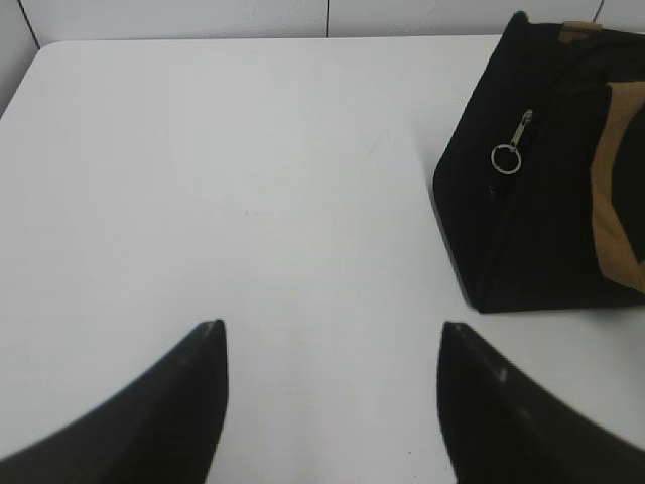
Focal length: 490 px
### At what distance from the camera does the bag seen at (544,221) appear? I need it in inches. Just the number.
13.4

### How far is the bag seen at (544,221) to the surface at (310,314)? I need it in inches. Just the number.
7.2

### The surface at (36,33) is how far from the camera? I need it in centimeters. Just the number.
64.4

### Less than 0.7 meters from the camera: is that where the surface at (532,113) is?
Yes

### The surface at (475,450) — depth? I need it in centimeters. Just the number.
9.5

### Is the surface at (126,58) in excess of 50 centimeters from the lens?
Yes

